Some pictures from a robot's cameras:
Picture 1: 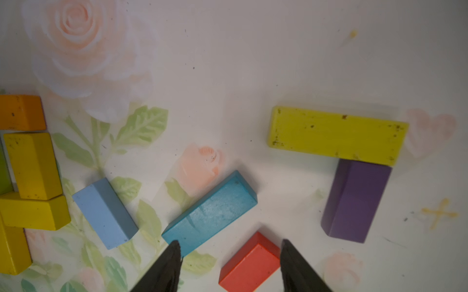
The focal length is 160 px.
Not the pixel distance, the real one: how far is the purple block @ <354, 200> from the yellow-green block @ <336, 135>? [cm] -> Roughly 5.0 cm
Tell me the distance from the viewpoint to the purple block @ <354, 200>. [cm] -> Roughly 12.6 cm
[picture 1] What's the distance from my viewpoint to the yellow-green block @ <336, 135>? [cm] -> Roughly 11.7 cm
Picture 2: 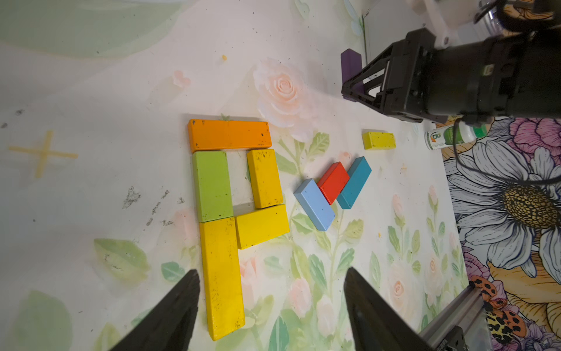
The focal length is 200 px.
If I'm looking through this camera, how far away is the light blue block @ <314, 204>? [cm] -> Roughly 24.7 cm
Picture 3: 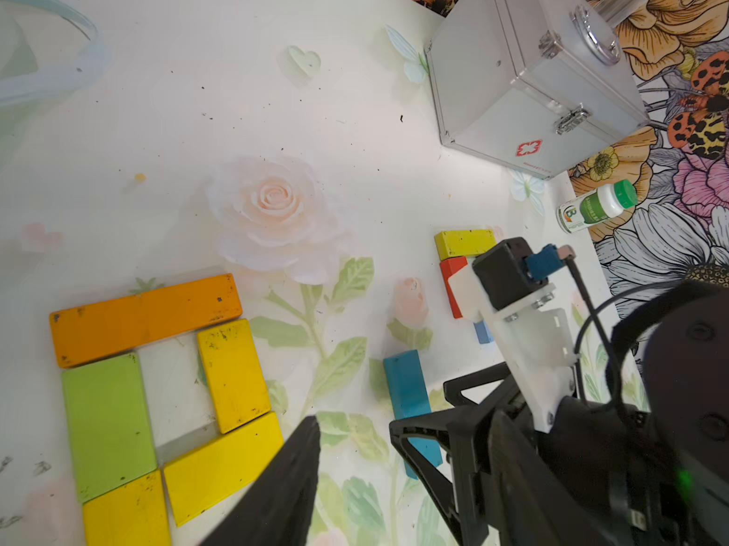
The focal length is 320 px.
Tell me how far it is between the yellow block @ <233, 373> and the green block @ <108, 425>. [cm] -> Roughly 6.0 cm
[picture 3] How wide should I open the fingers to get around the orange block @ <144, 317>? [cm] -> Roughly 2.8 cm
